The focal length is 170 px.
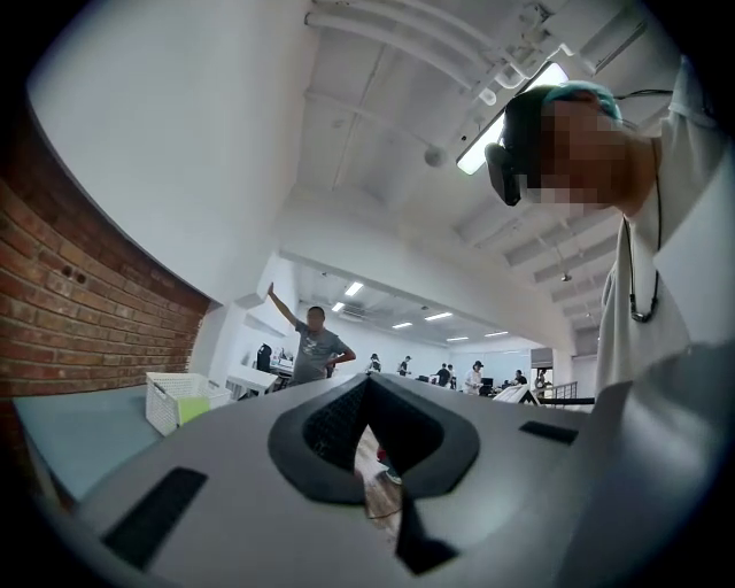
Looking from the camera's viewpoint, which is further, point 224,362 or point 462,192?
point 462,192

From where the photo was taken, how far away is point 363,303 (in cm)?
555.4

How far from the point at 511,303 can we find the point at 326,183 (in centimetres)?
398.8

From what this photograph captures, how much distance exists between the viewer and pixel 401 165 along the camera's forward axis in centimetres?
173.1

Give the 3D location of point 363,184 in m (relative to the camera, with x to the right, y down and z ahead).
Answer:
(-0.041, -1.388, 2.060)

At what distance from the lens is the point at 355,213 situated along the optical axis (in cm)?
212.0

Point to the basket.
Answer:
(175, 400)

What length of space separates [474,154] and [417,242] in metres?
1.400

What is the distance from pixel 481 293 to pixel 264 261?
3.145 metres

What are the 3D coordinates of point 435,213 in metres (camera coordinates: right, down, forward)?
(1.062, -1.193, 2.437)

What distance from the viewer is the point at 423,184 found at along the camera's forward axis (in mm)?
2014

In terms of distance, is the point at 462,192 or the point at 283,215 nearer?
the point at 283,215

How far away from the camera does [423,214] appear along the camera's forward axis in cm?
250.2

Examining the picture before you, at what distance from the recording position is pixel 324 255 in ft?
5.939

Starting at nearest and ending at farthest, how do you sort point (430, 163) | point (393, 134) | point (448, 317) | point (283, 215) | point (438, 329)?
point (430, 163)
point (393, 134)
point (283, 215)
point (448, 317)
point (438, 329)

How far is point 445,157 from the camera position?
3.909 ft

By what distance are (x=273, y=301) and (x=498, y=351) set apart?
6695 millimetres

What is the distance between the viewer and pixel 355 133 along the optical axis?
1.425 metres
